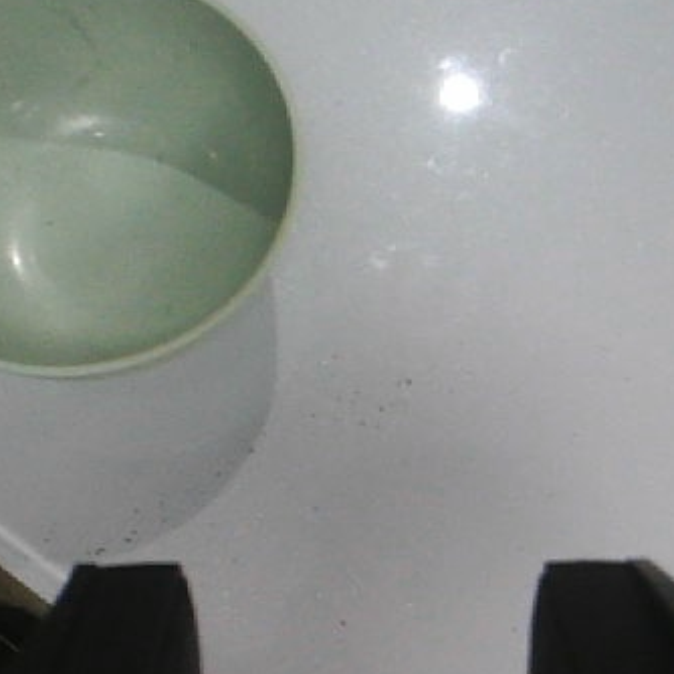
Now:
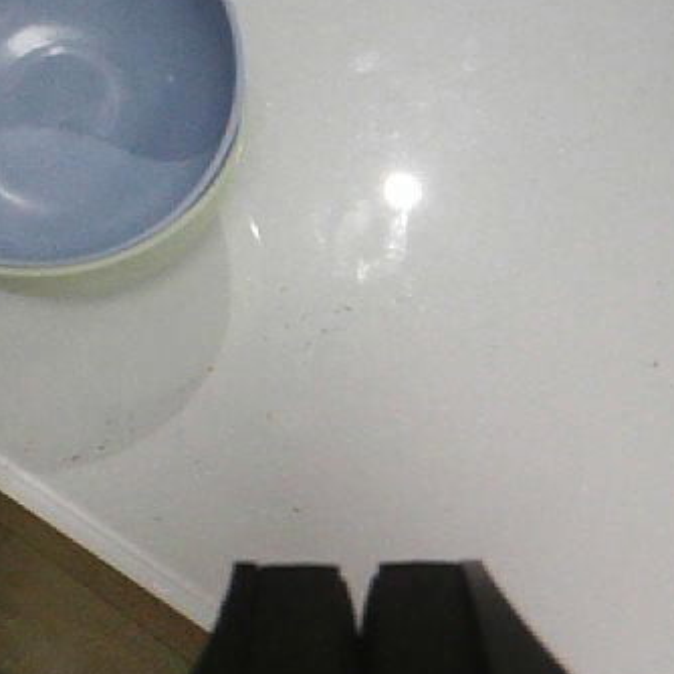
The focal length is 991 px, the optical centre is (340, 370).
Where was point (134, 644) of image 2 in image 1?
hidden
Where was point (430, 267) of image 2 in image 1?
[503, 335]
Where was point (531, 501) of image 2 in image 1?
hidden
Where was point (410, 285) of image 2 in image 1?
[479, 356]
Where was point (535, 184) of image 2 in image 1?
[629, 236]
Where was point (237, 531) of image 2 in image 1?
[276, 643]
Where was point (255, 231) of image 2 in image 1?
[306, 285]
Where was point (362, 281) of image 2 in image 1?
[424, 348]
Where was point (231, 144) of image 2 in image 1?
[281, 220]
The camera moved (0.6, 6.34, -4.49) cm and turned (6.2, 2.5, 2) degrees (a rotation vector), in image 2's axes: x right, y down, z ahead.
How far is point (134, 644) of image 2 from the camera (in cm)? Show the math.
In image 1: hidden, so can't triangulate
Depth by eye ~ 110.7 cm
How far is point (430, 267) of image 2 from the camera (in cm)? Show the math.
In image 1: (503, 335)
Lens distortion: small
With the camera's turn undone = (503, 335) rotated by (-6.2, -2.5, -2) degrees = (460, 437)
Parallax in y = 437 - 267 = 170 px
Pixels from centre = 437 - 370 = 67 px
Depth = (focal length * move down - pixels from centre * move ahead) / parallax = (991 * 6.34 - 67 * (-4.49)) / 170 = (6282.94 - (-300.83)) / 170 = 6583.77 / 170 = 38.7 cm
